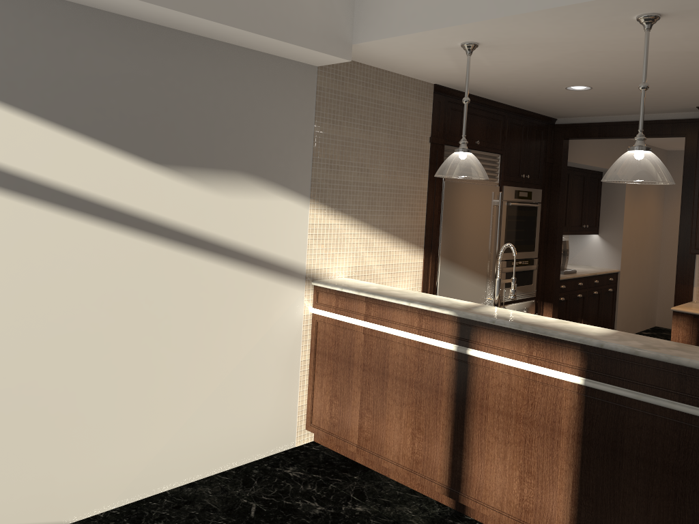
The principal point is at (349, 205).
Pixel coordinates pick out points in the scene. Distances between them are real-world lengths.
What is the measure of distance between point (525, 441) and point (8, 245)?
2.56m

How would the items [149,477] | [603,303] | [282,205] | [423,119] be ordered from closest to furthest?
[149,477] < [282,205] < [423,119] < [603,303]

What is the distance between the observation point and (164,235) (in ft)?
10.5

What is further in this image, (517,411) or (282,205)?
(282,205)

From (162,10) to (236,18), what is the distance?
39cm

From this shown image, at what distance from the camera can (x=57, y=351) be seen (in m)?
2.84

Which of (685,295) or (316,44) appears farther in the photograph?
(685,295)

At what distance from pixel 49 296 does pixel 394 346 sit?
6.04 feet

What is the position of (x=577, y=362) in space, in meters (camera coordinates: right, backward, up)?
(1.04, -2.75, -0.72)

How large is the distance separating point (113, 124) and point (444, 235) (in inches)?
114

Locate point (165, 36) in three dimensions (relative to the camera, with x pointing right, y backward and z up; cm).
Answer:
(-96, -314, 88)

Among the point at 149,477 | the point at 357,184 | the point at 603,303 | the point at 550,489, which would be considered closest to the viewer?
the point at 550,489

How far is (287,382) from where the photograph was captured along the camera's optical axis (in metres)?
3.87

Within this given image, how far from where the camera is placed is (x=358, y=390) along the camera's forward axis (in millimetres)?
3690

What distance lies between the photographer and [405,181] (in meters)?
4.61

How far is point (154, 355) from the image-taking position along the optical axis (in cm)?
319

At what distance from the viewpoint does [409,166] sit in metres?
4.64

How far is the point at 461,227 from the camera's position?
5184 millimetres

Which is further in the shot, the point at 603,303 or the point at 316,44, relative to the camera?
the point at 603,303

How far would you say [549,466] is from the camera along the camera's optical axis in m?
2.83

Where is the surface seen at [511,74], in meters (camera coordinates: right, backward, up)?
(1.15, -4.26, 0.93)

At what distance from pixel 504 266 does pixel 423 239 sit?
1266 millimetres

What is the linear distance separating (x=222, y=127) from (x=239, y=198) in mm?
421
